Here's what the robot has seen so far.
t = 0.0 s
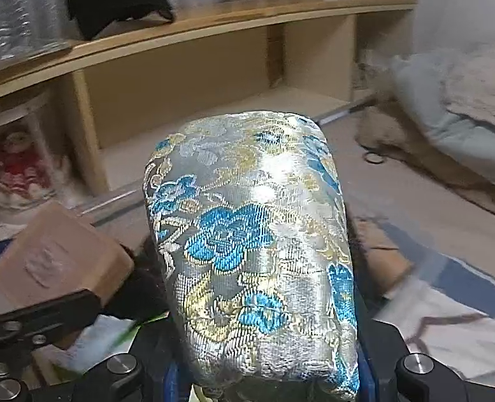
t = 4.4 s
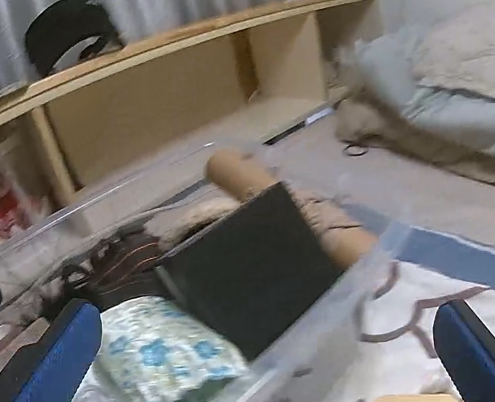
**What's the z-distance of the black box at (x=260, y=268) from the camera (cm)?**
29.2 centimetres

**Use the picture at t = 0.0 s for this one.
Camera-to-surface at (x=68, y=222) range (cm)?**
20.3 centimetres

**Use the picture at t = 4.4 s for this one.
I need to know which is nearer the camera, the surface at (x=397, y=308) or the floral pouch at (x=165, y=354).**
The floral pouch at (x=165, y=354)

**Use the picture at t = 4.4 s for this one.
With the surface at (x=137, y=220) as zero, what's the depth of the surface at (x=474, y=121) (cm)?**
19.1 centimetres

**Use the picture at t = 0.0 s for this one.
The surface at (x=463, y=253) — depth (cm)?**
58.4 centimetres

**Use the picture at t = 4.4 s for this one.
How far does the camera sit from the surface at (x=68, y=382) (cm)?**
8.7 centimetres

